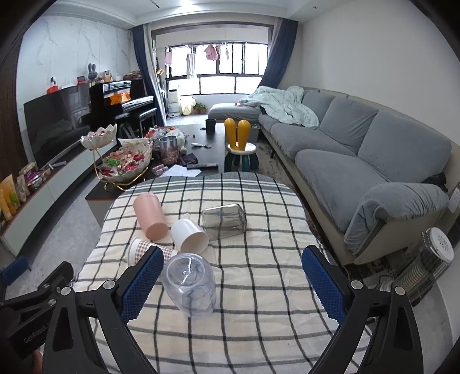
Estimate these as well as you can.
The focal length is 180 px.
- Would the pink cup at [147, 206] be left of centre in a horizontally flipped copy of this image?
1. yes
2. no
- 2
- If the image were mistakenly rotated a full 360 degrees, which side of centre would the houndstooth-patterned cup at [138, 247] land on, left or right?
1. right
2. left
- 2
